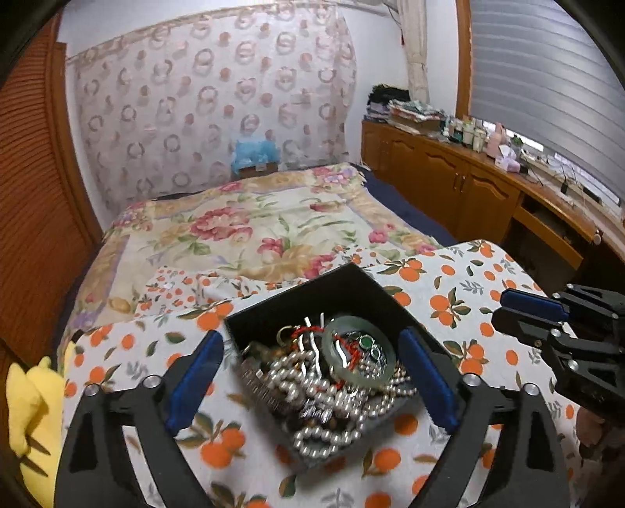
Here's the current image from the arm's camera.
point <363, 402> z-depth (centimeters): 15.7
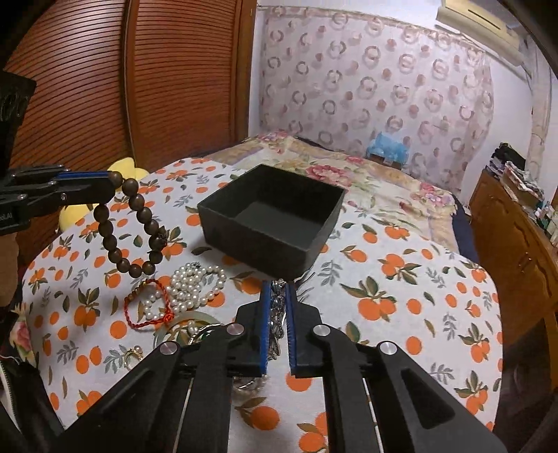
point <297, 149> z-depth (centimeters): 130.9
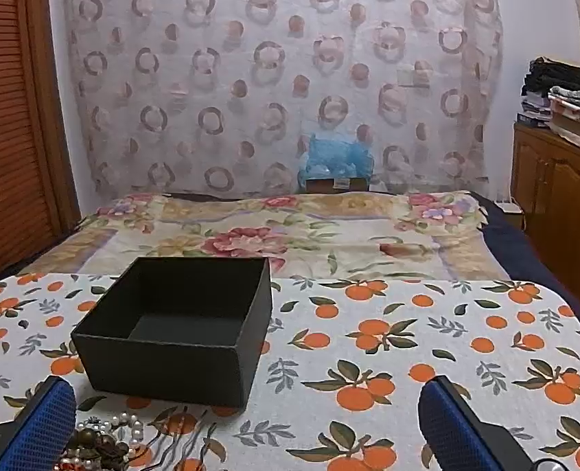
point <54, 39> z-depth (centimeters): 193.0
